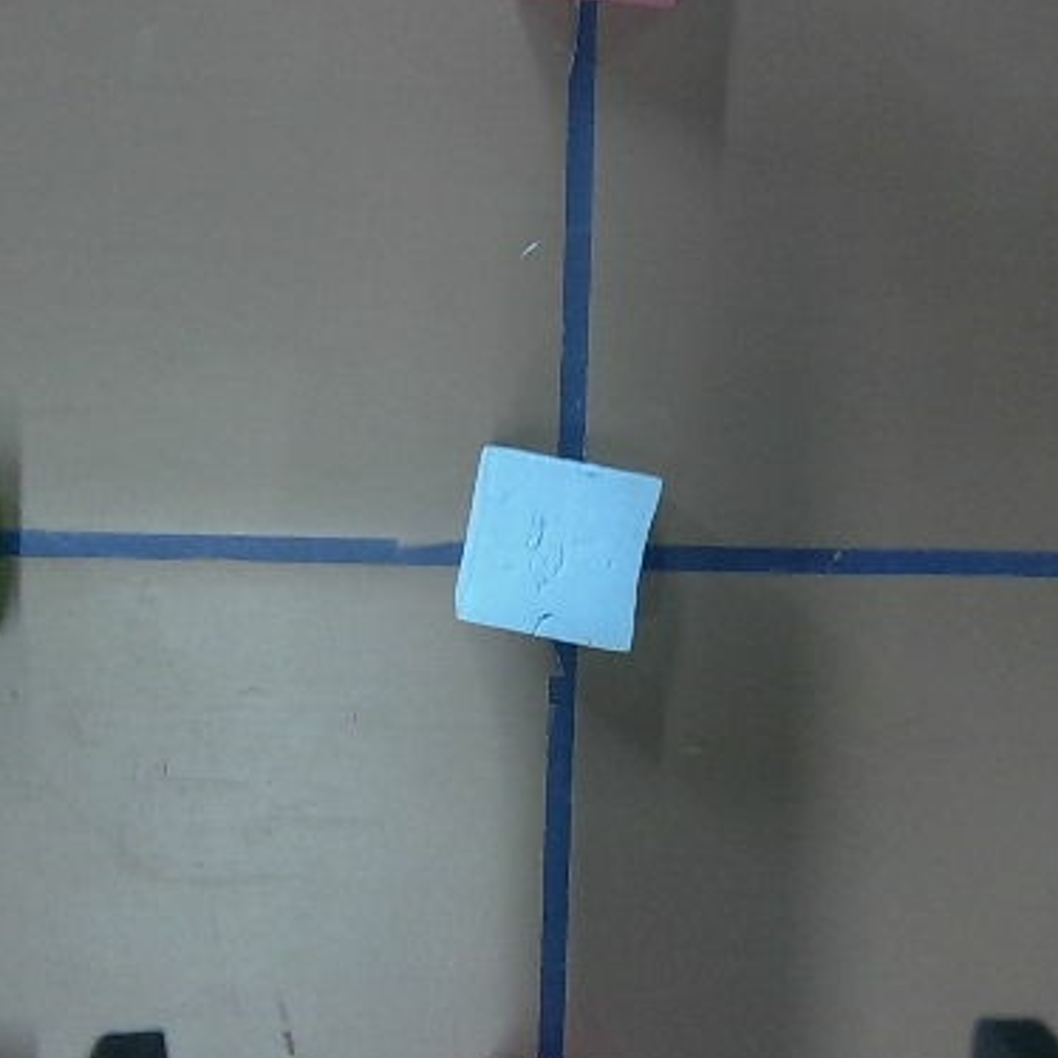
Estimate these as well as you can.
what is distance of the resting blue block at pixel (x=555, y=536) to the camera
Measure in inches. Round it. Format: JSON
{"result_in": 17}

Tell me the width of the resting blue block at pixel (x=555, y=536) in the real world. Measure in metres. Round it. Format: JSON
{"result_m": 0.06}

